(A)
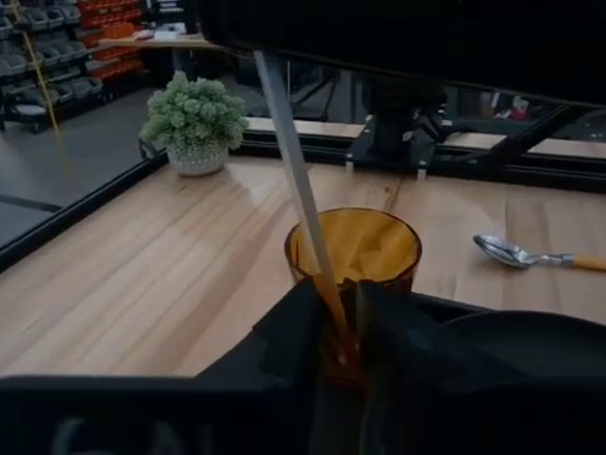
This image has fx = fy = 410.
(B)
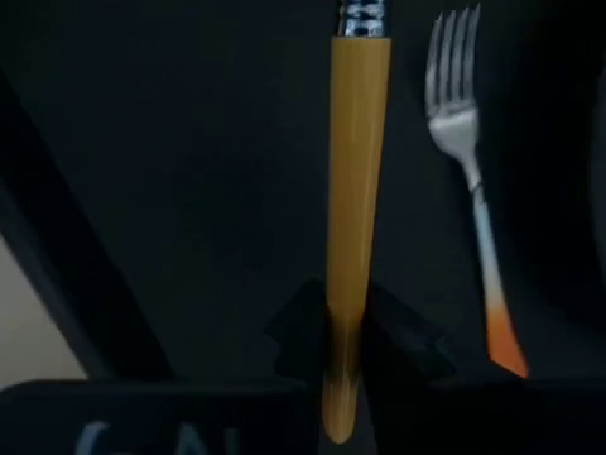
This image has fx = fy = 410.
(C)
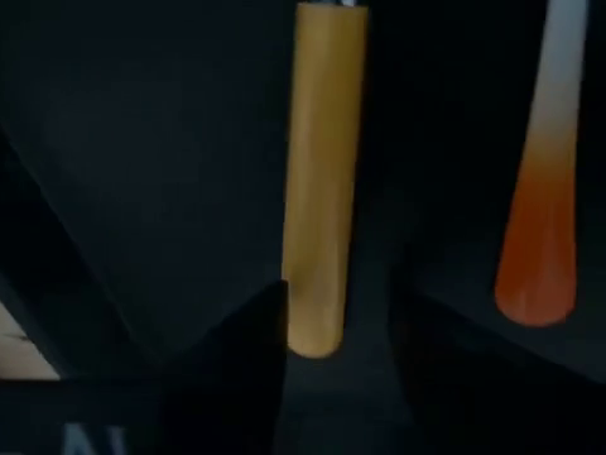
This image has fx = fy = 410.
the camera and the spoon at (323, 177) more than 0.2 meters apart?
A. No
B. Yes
A. No
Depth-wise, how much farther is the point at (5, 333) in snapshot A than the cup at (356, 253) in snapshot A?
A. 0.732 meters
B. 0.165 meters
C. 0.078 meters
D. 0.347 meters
C. 0.078 meters
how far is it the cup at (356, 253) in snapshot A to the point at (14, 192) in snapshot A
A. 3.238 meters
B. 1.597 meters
A. 3.238 meters
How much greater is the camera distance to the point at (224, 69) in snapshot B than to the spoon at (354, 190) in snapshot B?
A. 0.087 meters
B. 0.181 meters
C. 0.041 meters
A. 0.087 meters
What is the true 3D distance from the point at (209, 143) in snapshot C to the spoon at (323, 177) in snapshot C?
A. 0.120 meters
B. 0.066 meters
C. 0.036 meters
C. 0.036 meters
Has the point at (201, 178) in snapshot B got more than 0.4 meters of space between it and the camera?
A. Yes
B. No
B. No
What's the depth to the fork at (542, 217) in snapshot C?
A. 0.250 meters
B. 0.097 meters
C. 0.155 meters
B. 0.097 meters
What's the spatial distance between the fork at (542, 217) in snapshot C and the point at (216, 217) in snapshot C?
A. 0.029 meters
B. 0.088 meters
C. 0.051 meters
B. 0.088 meters
